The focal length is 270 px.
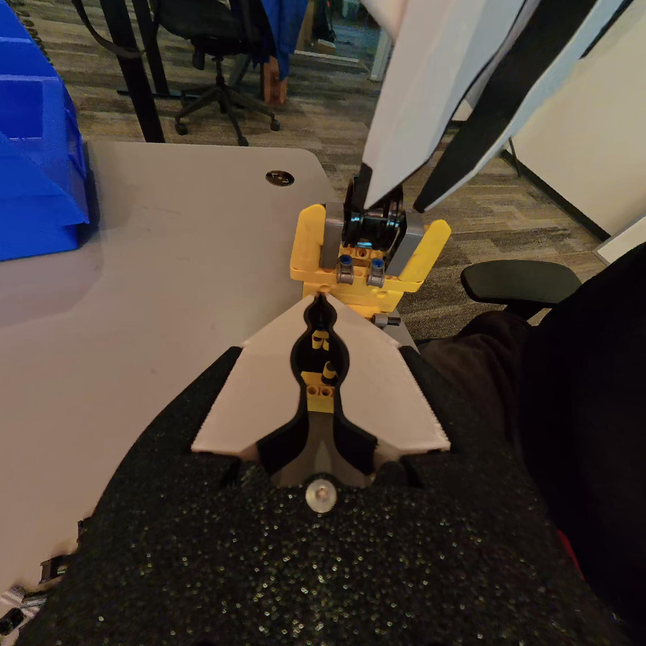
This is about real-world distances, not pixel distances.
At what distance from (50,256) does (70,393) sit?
126 millimetres

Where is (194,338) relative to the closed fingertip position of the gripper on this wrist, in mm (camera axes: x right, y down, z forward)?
(-94, 26, 46)

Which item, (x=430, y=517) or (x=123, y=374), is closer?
(x=430, y=517)

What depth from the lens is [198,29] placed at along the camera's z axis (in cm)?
134.1

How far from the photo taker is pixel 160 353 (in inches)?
7.42

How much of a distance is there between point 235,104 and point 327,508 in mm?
2738

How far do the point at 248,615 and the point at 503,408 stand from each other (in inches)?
15.11

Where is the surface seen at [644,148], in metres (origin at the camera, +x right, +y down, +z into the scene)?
(1.963, -1.066, 1.653)

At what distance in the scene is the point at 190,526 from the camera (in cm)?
4.7

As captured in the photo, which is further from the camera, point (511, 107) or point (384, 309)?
point (384, 309)

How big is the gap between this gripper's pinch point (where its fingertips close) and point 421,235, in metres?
0.063

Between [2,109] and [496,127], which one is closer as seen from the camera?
[496,127]

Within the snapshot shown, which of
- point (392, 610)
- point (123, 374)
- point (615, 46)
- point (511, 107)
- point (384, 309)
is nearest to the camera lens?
point (392, 610)

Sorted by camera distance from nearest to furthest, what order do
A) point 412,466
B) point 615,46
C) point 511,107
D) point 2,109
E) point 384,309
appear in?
point 412,466 → point 511,107 → point 384,309 → point 2,109 → point 615,46

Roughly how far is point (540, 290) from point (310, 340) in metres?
0.491

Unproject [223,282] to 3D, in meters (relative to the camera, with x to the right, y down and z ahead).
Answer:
(-0.085, -0.035, 0.232)

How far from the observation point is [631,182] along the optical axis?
1.730 m

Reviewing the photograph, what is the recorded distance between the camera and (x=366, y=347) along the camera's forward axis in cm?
9.6

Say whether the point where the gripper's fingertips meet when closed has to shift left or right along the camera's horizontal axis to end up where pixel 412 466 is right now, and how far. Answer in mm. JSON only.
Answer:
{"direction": "right", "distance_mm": 20}

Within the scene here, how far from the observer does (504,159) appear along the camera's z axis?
249.9cm

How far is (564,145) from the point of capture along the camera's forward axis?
202.0cm

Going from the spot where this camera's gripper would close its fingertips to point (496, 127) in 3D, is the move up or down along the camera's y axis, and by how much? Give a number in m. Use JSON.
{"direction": "up", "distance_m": 0.056}

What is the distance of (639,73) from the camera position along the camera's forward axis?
1620 millimetres

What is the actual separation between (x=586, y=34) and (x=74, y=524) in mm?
282

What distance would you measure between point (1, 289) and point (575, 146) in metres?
2.985

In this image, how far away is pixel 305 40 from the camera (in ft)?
10.480

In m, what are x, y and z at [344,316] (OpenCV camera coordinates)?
(0.009, -0.003, 0.113)
